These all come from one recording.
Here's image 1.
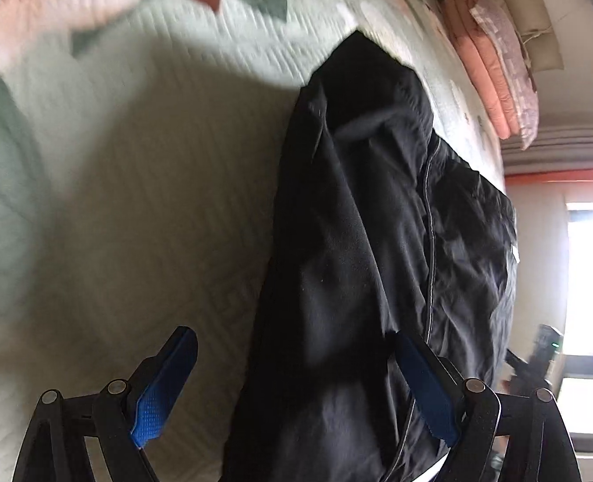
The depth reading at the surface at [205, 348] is 5 inches.
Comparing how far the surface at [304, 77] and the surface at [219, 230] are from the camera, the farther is the surface at [304, 77].
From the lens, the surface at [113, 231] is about 4 inches away.
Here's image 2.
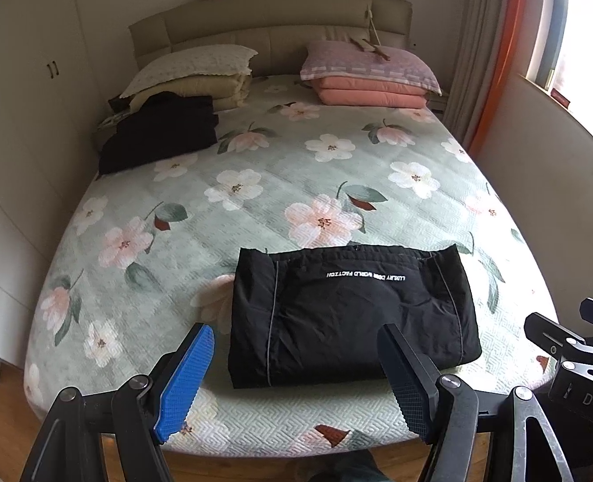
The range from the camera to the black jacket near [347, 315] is 19 inches.
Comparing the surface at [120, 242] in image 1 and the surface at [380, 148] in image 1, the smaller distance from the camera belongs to the surface at [120, 242] in image 1.
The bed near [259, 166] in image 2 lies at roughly 35 inches from the camera.
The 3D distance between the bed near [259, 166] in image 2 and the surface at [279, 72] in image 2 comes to 39 inches.
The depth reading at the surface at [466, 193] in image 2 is 32 inches.
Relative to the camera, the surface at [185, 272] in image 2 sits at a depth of 26 inches.
